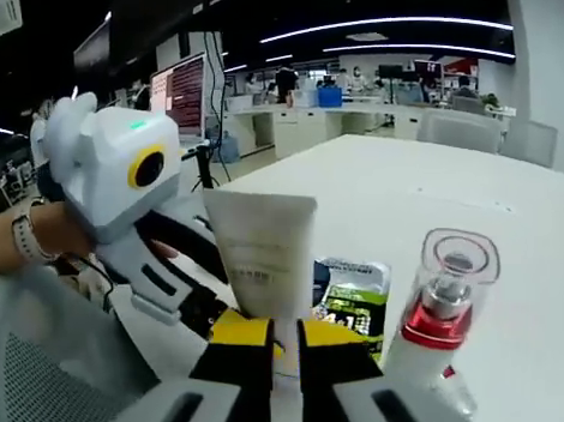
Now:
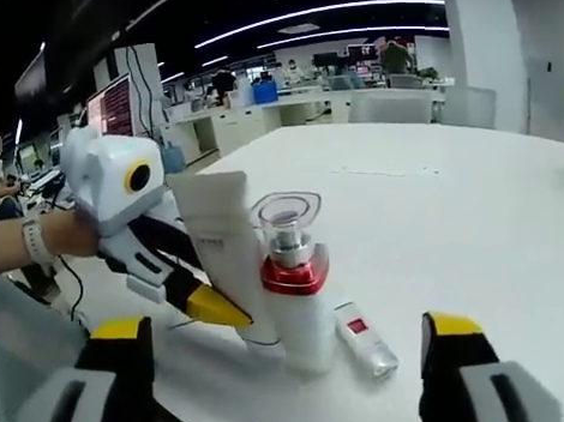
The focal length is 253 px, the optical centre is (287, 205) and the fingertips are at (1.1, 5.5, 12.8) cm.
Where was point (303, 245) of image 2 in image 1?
[464, 299]
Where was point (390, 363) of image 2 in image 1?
[471, 411]
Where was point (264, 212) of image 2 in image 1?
[439, 249]
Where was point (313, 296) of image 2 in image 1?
[451, 351]
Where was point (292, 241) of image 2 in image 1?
[456, 292]
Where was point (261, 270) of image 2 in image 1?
[404, 315]
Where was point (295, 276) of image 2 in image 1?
[443, 330]
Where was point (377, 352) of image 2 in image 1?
[462, 399]
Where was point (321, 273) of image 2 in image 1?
[465, 327]
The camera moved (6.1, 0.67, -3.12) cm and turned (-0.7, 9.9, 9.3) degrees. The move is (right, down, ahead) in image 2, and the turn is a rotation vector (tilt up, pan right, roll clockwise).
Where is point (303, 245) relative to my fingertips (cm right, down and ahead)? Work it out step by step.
In image 1: (464, 299)
Lens distortion: too large to triangulate
Depth ≈ 13.6 cm
Right of the camera = (x - centre x) · depth / focal length = (303 - 287) · 13.6 / 253 = 0.9 cm
Down from the camera = (y - centre y) · depth / focal length = (245 - 205) · 13.6 / 253 = 2.2 cm
From the fingertips = (right, down, depth) - fingertips = (0.9, 2.2, 13.6) - (1.1, 5.5, 12.8) = (-0.2, -3.3, 0.8) cm
Between the fingers? no
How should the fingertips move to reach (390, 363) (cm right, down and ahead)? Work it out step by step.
In image 1: (471, 411)
Lens distortion: too large to triangulate
Depth ≈ 16.1 cm
Right of the camera ≈ 8.2 cm
Down from the camera ≈ 12.6 cm
From the fingertips = (right, down, depth) - fingertips = (8.2, 12.6, 16.1) - (1.1, 5.5, 12.8) = (7.1, 7.1, 3.3) cm
Between the fingers? no
